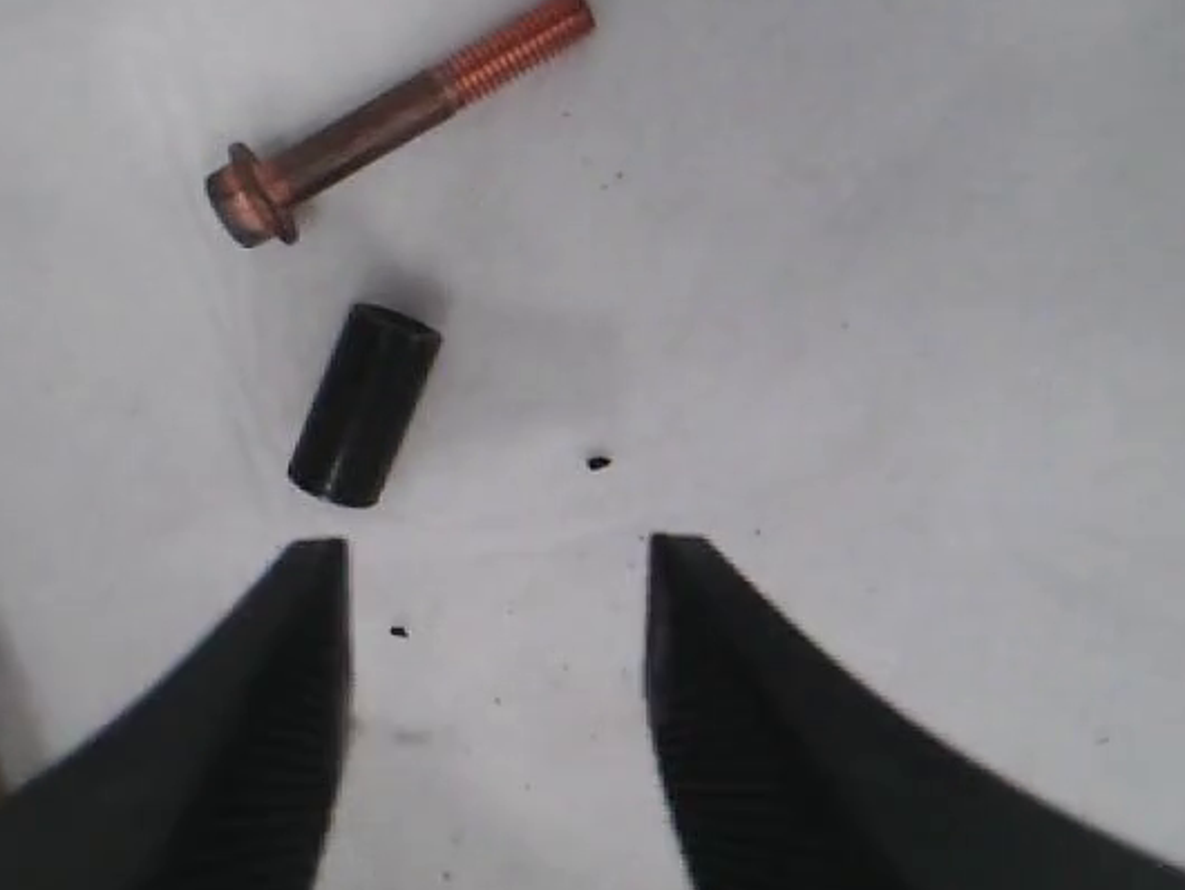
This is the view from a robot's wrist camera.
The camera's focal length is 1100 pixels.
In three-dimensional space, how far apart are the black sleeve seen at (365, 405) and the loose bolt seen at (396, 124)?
I'd say 5.2 centimetres.

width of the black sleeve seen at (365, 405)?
Maybe 1.8 centimetres.

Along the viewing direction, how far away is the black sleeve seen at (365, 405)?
It's roughly 20.2 centimetres from the lens.

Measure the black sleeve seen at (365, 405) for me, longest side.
I make the black sleeve seen at (365, 405) about 3.7 centimetres.

